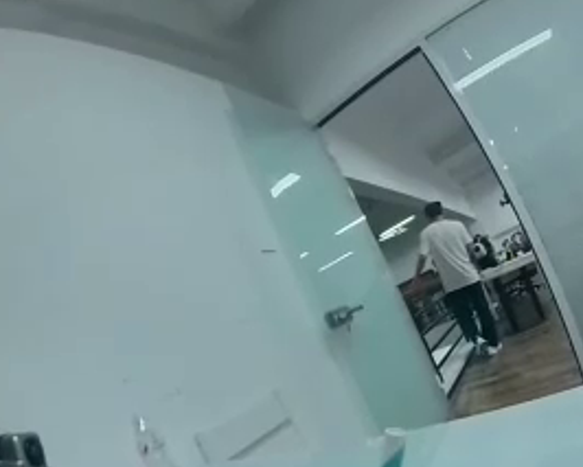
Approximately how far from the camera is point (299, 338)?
50.47 inches

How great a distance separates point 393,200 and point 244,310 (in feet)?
7.36

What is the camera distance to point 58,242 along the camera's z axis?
88.6cm

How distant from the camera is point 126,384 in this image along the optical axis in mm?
790

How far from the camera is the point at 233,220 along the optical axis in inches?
55.24

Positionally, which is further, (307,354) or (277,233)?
(277,233)

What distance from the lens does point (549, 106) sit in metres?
1.40

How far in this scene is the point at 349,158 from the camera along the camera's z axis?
280.0 centimetres

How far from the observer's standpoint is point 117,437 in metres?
0.69

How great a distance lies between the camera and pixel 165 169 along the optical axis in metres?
1.30

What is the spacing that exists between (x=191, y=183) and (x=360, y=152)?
1865 mm

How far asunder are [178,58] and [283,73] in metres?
0.76

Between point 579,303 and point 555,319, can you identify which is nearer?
point 579,303

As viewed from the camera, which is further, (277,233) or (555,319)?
(555,319)

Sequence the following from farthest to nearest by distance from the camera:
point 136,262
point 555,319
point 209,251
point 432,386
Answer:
1. point 555,319
2. point 432,386
3. point 209,251
4. point 136,262

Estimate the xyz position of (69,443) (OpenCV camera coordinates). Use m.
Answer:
(-0.542, 0.441, 0.619)

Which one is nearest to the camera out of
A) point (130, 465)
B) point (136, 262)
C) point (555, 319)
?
point (130, 465)

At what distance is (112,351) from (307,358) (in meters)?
0.72

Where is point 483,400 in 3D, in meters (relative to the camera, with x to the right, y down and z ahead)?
(1.283, 1.088, 1.785)

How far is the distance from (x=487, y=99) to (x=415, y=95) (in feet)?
2.86

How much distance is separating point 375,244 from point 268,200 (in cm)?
87.8

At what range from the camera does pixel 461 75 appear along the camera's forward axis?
1.71 m

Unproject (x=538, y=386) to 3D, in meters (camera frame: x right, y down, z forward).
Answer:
(1.530, 0.900, 1.542)
